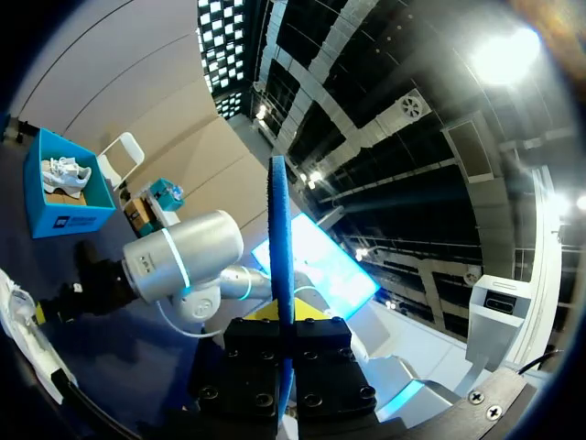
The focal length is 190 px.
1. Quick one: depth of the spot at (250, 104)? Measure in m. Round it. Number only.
7.23
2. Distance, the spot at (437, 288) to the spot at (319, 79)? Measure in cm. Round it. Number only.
726
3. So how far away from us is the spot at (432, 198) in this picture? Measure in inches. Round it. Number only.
145
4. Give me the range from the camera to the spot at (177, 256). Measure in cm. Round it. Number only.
23
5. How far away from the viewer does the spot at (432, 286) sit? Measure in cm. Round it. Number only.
504
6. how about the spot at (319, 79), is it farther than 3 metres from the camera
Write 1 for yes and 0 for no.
1
